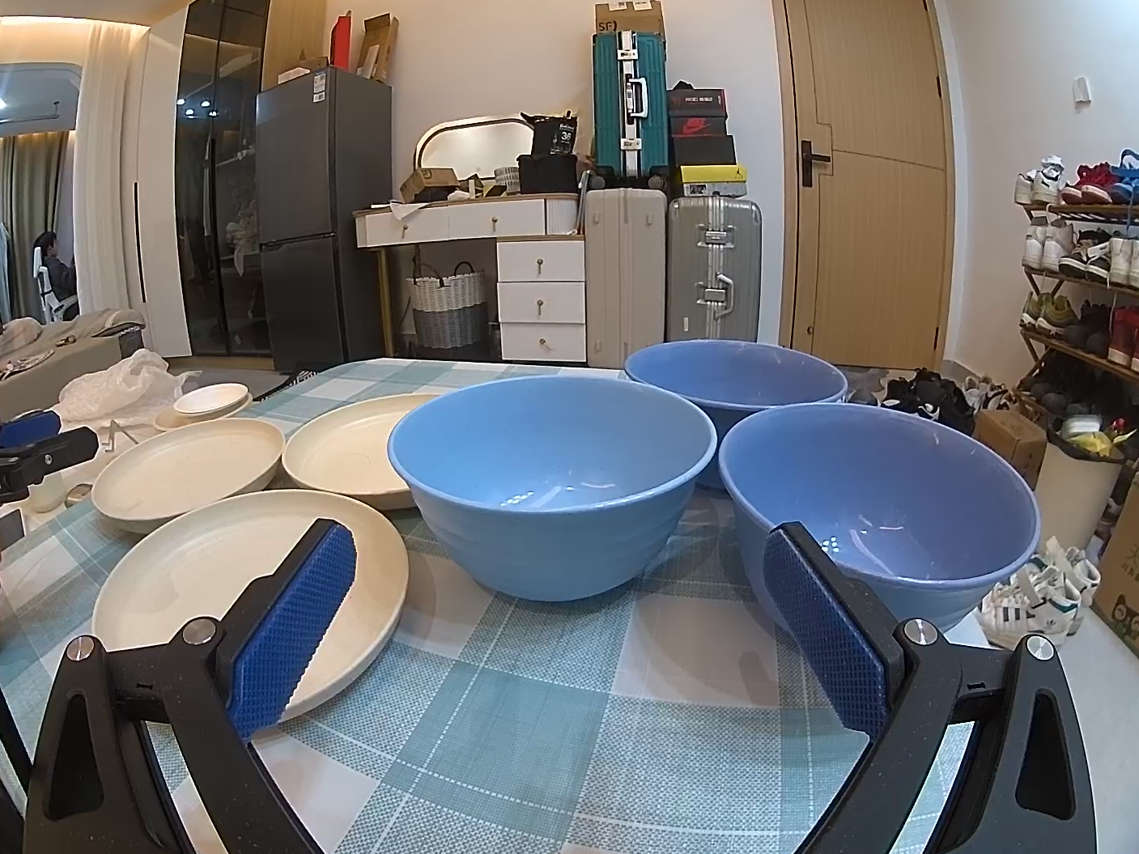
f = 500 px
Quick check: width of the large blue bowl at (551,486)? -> 11.6 cm.
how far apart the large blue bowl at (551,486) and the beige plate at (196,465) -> 34.2 cm.
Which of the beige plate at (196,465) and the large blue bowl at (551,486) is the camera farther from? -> The beige plate.
